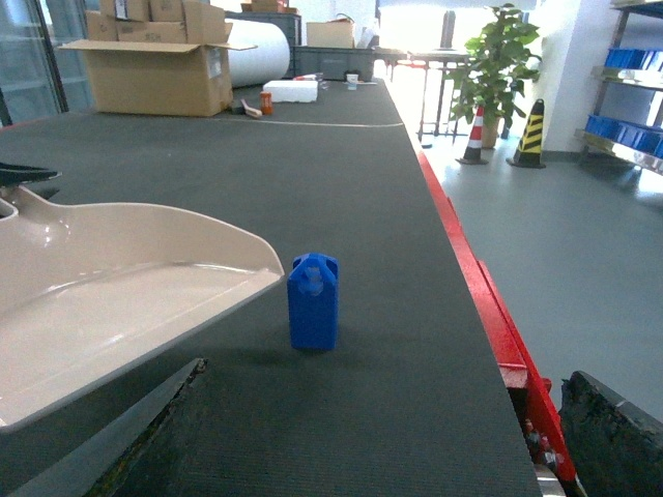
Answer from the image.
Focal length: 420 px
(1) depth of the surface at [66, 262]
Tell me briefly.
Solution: About 36.4 centimeters from the camera.
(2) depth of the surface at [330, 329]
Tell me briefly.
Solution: About 40.8 centimeters from the camera.
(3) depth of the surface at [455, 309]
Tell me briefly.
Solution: About 49.3 centimeters from the camera.
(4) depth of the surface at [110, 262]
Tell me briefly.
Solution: About 38.2 centimeters from the camera.
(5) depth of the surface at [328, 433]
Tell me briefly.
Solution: About 33.5 centimeters from the camera.
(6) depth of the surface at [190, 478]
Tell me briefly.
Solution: About 30.1 centimeters from the camera.
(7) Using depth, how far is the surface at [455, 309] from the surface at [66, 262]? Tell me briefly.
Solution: Roughly 40.5 centimeters in a straight line.
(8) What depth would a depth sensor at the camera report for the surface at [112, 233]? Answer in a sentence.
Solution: Its depth is about 38.4 centimeters.
